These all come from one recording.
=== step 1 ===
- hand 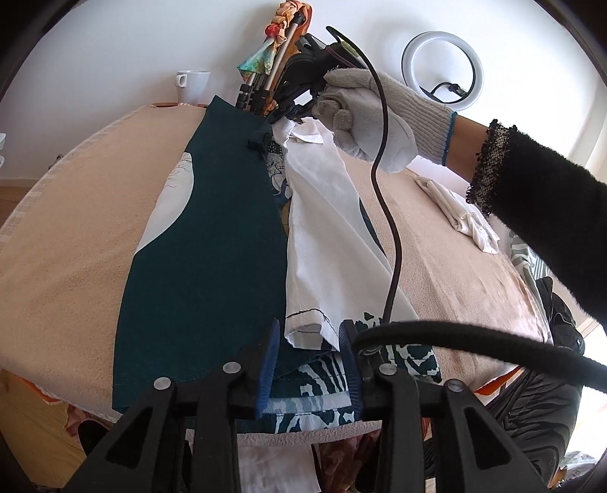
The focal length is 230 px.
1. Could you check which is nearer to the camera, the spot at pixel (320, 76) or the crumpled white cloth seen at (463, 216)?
The spot at pixel (320, 76).
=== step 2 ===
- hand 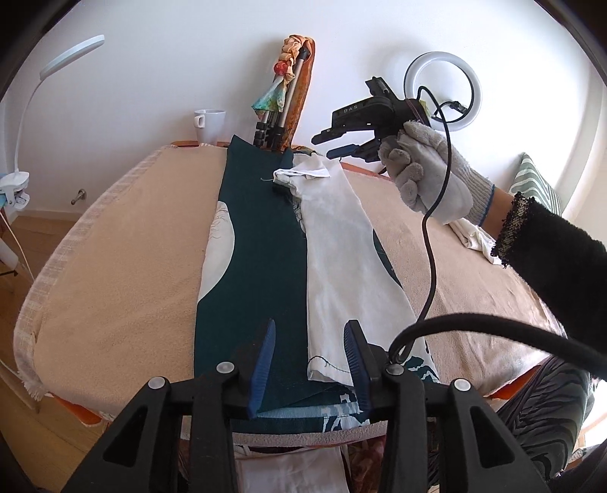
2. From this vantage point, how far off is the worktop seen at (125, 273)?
Roughly 18.9 centimeters.
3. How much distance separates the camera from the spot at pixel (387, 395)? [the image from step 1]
Roughly 6.5 centimeters.
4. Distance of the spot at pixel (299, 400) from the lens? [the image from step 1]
Roughly 11.9 centimeters.
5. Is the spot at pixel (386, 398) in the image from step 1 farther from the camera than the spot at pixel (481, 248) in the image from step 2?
No.
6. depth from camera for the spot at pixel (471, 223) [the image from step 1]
Roughly 42.7 centimeters.
